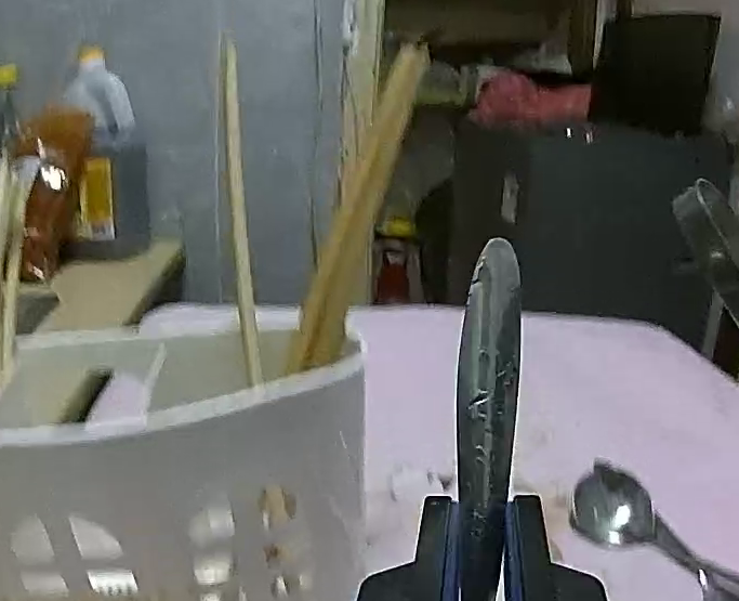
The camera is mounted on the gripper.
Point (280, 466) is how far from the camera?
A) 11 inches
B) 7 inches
B) 7 inches
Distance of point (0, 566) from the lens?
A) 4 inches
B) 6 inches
B) 6 inches
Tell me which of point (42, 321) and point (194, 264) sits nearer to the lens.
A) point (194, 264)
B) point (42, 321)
B) point (42, 321)
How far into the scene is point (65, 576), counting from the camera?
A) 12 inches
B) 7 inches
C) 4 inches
B) 7 inches
